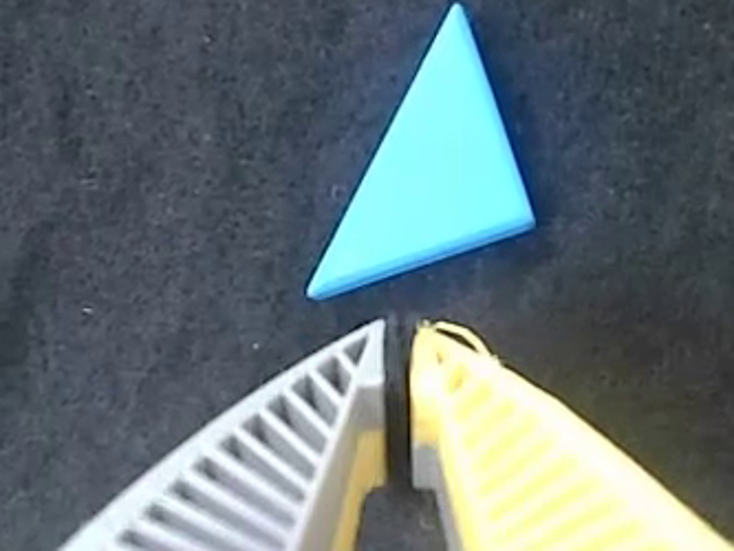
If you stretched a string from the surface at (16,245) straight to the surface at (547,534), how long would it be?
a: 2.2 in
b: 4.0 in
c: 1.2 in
b: 4.0 in

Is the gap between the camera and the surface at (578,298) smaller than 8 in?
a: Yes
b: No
a: Yes

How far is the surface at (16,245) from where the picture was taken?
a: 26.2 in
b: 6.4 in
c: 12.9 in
b: 6.4 in

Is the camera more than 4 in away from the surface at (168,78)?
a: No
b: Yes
b: Yes

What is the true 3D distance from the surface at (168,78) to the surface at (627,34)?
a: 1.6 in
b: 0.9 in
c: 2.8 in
c: 2.8 in

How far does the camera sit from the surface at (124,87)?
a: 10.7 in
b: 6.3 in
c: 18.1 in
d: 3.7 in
b: 6.3 in

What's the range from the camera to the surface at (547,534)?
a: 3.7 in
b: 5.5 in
a: 3.7 in

